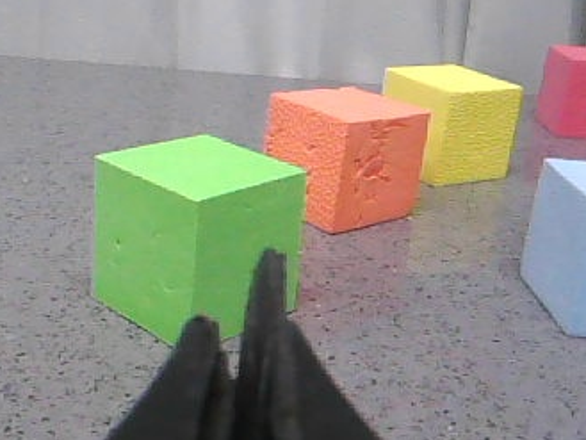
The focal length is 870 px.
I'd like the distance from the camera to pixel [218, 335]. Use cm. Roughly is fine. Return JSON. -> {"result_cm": 12}
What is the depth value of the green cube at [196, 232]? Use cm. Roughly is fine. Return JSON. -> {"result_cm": 30}
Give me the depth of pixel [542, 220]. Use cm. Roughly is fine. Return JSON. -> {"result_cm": 40}
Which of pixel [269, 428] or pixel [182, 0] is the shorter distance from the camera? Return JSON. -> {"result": "pixel [269, 428]"}
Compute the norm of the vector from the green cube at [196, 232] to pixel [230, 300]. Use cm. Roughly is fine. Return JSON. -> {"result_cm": 4}
